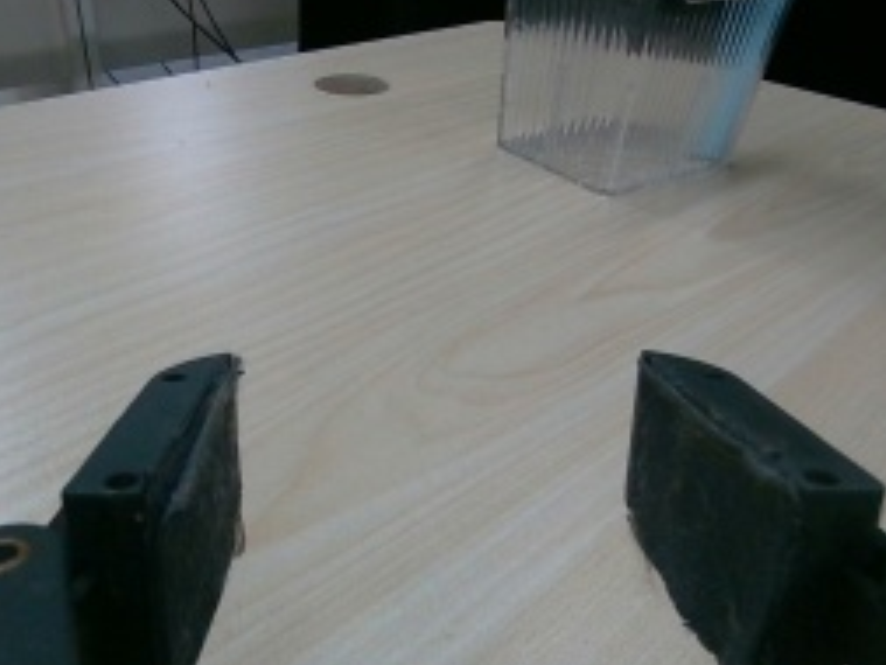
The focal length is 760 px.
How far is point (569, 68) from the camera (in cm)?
33.9
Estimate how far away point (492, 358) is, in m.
0.239
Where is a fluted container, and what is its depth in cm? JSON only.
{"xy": [642, 15], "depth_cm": 30.1}
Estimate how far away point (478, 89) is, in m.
0.494
